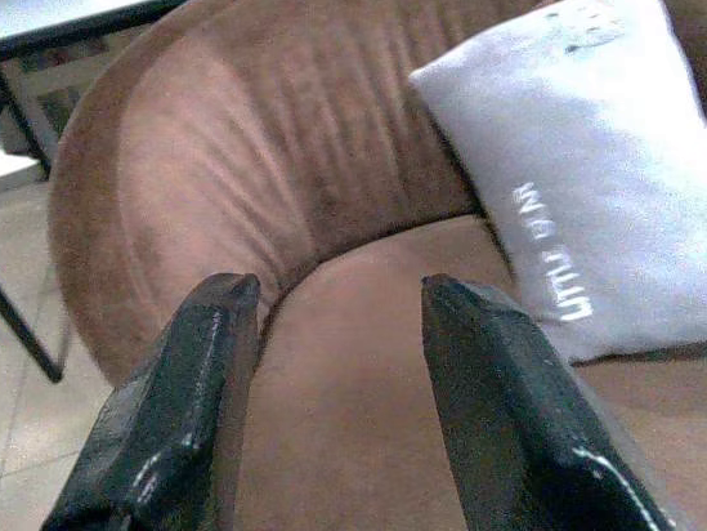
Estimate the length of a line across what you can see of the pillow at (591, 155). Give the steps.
Physical size ≈ 37.0 cm
Edges: (528, 13), (677, 347)
Size in pixels = √((677 - 528)² + (347 - 13)²) = 366 px
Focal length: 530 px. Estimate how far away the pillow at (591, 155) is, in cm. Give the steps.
Distance = focal length · physical size / size in pixels = 530 · 37.0 / 366 = 53.6 cm
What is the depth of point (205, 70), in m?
0.605
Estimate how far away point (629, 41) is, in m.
0.526
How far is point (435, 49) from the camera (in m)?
0.660
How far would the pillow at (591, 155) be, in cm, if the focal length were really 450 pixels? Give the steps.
Distance = focal length · physical size / size in pixels = 450 · 37.0 / 366 = 45.5 cm
